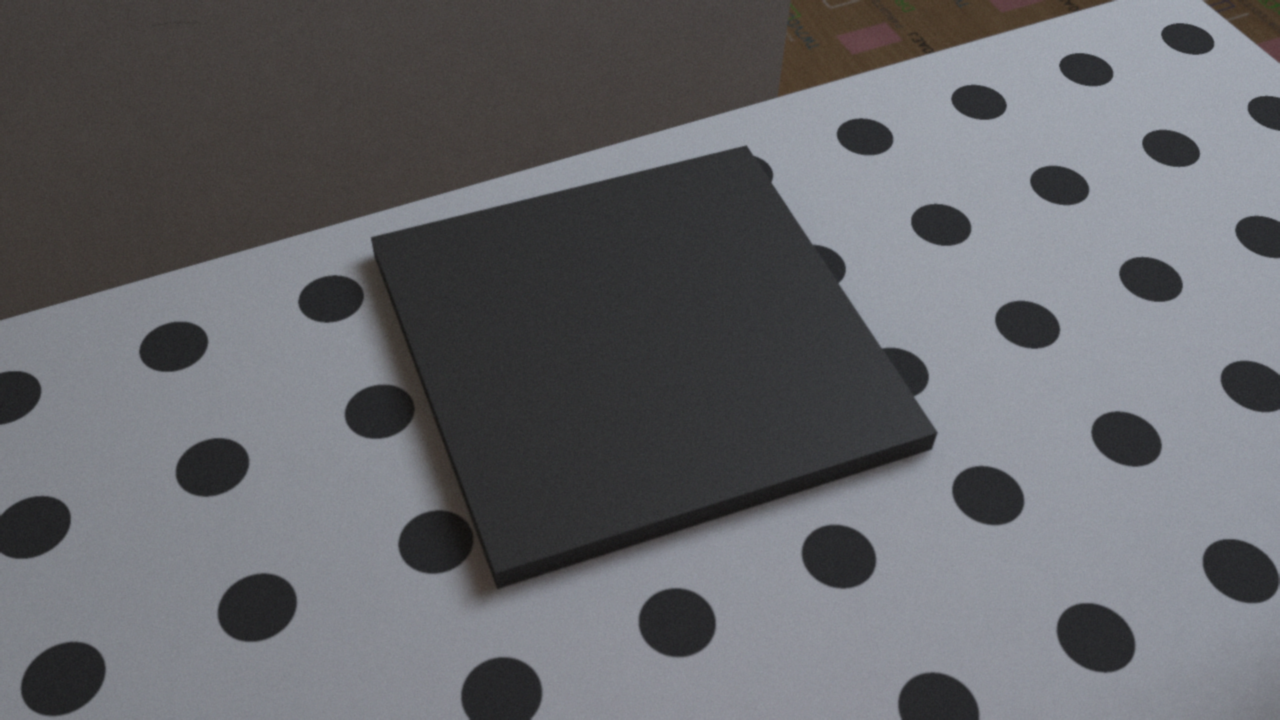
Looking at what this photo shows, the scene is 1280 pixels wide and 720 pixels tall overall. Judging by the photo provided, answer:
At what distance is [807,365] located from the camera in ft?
0.870

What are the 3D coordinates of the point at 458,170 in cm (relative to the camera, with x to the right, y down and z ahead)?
(-8.0, -8.3, 58.3)

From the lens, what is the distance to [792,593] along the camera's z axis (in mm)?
238

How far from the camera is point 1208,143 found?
1.055 ft

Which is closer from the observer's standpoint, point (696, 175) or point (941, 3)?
point (696, 175)

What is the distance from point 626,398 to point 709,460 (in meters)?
0.021

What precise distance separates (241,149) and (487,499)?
1.081 ft

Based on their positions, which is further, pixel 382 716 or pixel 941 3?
pixel 941 3

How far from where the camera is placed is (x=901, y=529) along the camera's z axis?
9.74 inches

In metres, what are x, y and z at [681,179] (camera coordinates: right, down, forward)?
(0.009, -0.041, 0.300)

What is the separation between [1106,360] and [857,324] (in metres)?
0.053

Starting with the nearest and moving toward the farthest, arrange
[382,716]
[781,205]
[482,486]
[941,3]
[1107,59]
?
[382,716] → [482,486] → [781,205] → [1107,59] → [941,3]

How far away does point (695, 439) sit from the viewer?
0.829ft

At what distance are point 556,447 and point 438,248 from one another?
0.193 ft

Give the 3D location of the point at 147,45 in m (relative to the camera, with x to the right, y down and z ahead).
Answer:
(-0.176, -0.113, 0.475)

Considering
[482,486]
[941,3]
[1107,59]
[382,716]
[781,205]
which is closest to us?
[382,716]

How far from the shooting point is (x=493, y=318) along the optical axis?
0.271m

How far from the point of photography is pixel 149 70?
1.584 ft

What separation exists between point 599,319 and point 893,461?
65 millimetres

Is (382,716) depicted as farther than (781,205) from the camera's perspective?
No

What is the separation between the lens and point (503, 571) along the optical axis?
0.233m

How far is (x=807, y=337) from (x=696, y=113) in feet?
1.210

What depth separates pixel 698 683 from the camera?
22.6 cm
